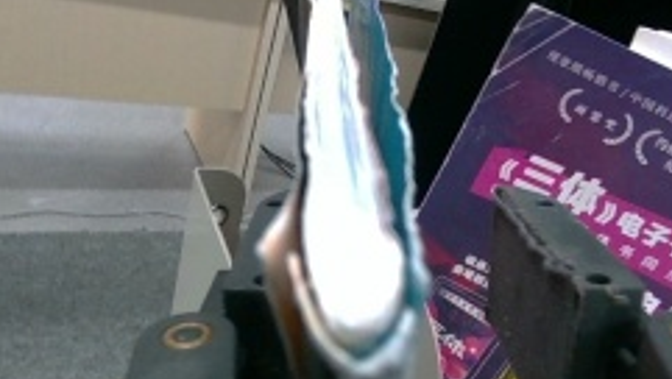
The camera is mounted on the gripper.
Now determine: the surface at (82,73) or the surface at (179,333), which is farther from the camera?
The surface at (82,73).

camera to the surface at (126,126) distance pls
2.04 meters.

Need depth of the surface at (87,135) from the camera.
1.92 meters.

